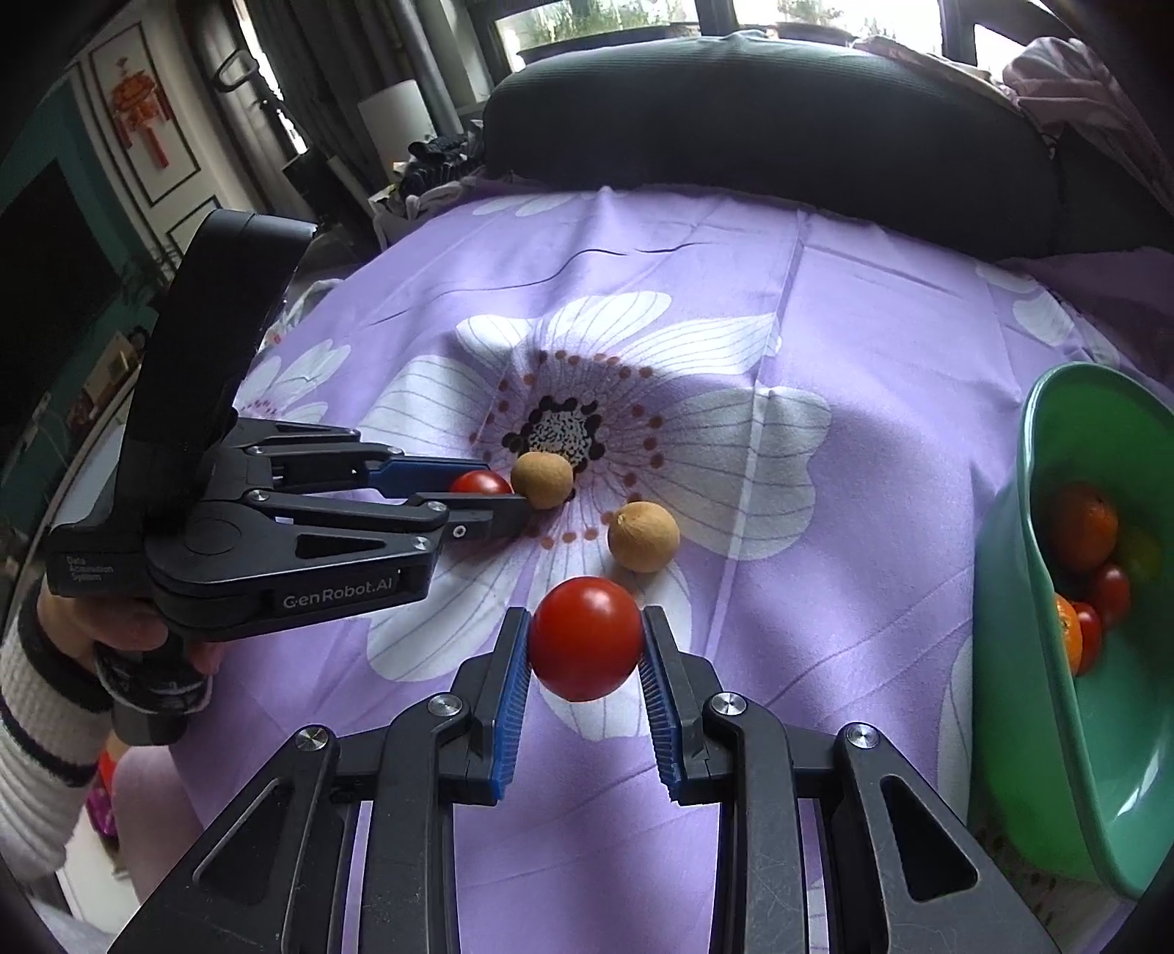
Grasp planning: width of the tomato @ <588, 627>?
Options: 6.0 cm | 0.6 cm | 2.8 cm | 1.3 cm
2.8 cm

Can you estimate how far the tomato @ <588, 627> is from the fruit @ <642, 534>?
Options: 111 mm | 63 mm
63 mm

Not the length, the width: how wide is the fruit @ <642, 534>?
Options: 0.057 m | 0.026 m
0.026 m

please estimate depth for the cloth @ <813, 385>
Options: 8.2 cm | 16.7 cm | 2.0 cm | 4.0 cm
16.7 cm

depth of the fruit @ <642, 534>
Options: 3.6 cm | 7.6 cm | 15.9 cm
15.9 cm

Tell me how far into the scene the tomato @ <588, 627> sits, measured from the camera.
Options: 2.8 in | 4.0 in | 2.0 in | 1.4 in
4.0 in

